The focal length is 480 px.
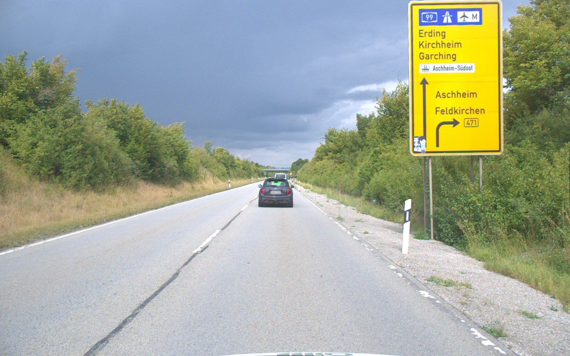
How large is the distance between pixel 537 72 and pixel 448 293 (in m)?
12.1

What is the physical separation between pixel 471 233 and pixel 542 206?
5.64ft

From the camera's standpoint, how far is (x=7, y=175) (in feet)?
59.6

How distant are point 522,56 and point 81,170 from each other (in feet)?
67.5

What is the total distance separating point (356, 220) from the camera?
17771 millimetres

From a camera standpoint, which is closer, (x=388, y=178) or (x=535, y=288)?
(x=535, y=288)

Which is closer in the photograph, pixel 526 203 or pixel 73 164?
pixel 526 203

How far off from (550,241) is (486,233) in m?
1.57

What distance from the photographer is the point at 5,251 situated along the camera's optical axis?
30.3 feet

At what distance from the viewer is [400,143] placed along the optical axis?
3442 centimetres

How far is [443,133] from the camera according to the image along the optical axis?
12377 mm

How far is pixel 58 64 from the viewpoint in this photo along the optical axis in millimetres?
26512

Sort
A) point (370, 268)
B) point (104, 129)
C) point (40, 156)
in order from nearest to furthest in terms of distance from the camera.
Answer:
point (370, 268)
point (40, 156)
point (104, 129)

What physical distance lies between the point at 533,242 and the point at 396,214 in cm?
967

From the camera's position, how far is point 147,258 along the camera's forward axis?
28.9 feet

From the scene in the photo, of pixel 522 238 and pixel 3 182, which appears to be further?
pixel 3 182

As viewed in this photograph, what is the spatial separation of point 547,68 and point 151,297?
51.6 ft

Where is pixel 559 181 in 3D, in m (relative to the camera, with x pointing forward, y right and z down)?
(10.52, 5.92, 0.13)

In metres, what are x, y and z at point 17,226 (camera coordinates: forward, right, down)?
(15.48, -8.80, 1.59)

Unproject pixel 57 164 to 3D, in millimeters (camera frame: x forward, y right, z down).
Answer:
(23154, -11221, -504)

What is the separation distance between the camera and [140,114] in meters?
36.4

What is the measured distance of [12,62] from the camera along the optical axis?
23841 mm

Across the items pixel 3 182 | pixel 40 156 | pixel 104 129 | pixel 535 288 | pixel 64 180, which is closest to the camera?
pixel 535 288
